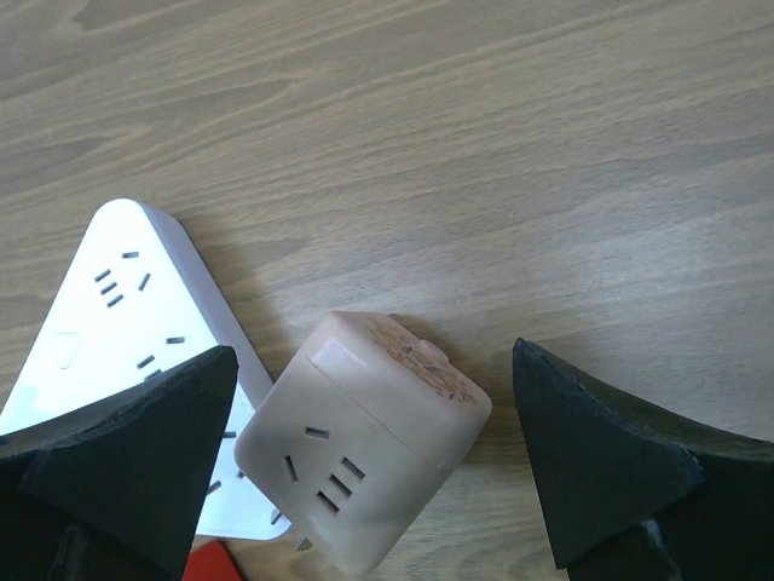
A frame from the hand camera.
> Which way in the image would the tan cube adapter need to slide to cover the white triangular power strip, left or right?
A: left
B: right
A: left
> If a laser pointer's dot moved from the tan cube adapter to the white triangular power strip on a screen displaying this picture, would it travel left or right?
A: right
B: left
B: left
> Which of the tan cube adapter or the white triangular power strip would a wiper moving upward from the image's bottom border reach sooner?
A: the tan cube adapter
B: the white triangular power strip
A: the tan cube adapter
